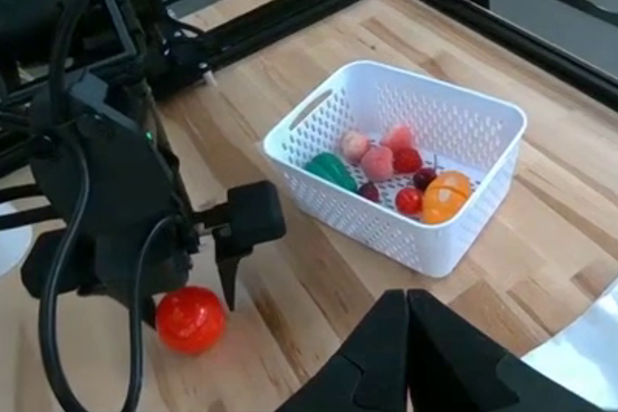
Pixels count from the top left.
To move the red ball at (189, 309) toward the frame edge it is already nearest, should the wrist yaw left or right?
right
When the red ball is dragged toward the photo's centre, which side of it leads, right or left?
right
